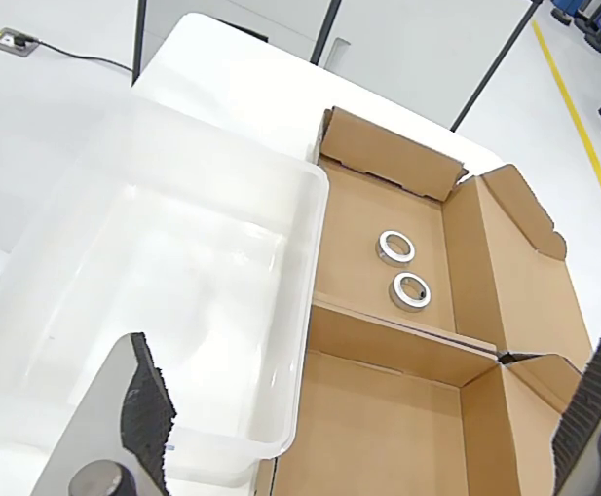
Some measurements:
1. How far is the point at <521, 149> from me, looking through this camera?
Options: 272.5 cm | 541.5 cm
272.5 cm
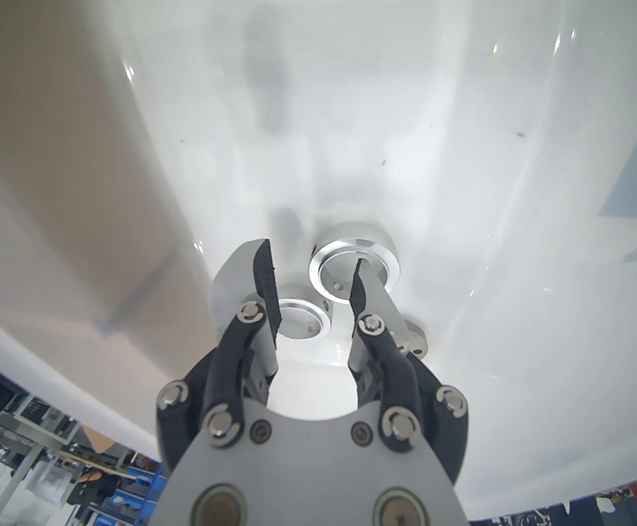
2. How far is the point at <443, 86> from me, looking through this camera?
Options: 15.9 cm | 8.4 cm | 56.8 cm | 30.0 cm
8.4 cm
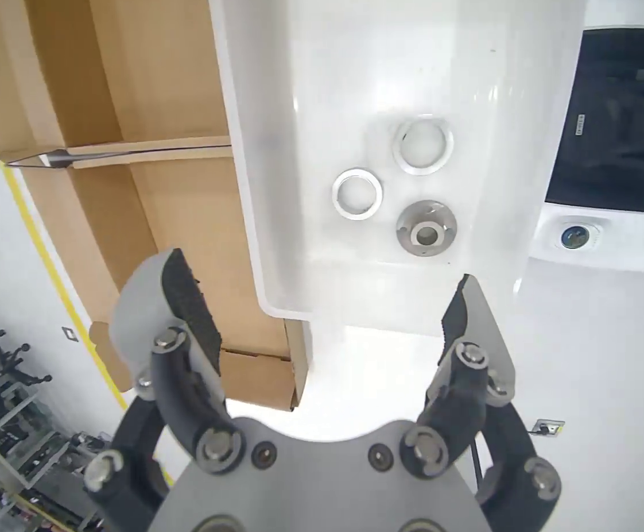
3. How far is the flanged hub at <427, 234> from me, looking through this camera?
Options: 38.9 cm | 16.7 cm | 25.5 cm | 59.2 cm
25.5 cm
